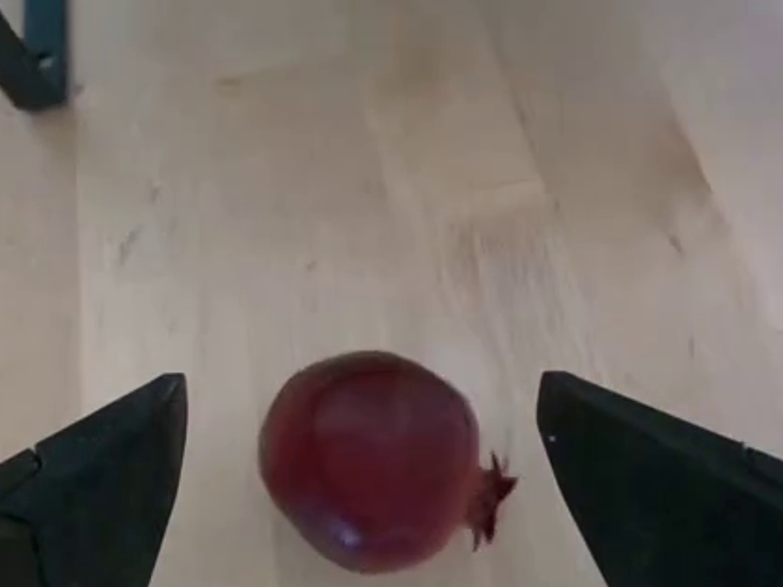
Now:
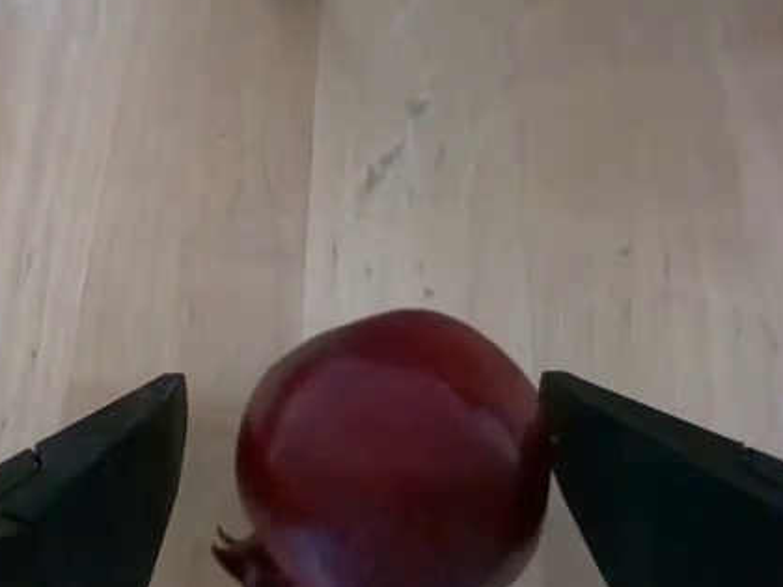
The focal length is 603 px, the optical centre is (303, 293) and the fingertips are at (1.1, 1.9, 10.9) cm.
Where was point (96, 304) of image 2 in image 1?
out of view
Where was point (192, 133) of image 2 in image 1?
out of view
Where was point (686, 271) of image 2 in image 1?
[353, 272]
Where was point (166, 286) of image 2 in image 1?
out of view
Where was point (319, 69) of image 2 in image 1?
[78, 177]
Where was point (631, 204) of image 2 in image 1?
[310, 231]
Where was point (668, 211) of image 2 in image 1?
[337, 231]
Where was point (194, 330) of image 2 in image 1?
[4, 394]
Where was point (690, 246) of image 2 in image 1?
[355, 253]
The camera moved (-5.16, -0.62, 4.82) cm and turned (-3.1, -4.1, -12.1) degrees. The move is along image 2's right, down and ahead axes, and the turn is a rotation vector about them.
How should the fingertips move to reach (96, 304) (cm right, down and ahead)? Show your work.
In image 1: out of view, so can't triangulate
Estimated depth ~ 12.8 cm
Right of the camera = (x - centre x) * depth / focal length = (96 - 303) * 12.8 / 603 = -4.4 cm
Down from the camera = (y - centre y) * depth / focal length = (304 - 293) * 12.8 / 603 = 0.2 cm
Offset = (right, down, depth) - fingertips = (-4.4, 0.2, 12.8) - (1.1, 1.9, 10.9) = (-5.5, -1.7, 1.9) cm
Between the fingers? no
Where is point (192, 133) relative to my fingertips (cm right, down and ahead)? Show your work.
In image 1: out of view, so can't triangulate
Estimated depth ~ 14.1 cm
Right of the camera = (x - centre x) * depth / focal length = (192 - 303) * 14.1 / 603 = -2.6 cm
Down from the camera = (y - centre y) * depth / focal length = (133 - 293) * 14.1 / 603 = -3.7 cm
Offset = (right, down, depth) - fingertips = (-2.6, -3.7, 14.1) - (1.1, 1.9, 10.9) = (-3.7, -5.6, 3.2) cm
Between the fingers? no
